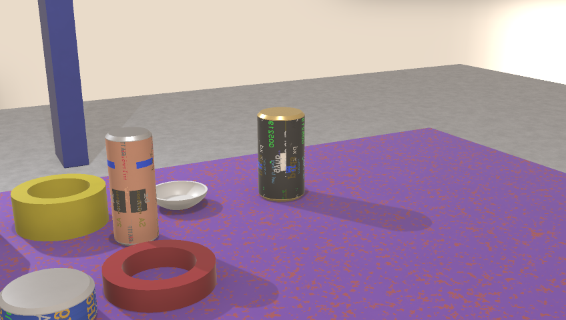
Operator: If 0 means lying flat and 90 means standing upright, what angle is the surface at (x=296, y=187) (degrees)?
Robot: 90 deg.
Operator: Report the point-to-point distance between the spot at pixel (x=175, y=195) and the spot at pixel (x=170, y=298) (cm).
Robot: 31 centimeters.
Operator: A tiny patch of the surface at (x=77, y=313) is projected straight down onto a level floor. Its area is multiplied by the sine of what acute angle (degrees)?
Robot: 0 deg.
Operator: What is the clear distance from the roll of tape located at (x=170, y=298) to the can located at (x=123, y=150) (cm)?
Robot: 4 centimeters.
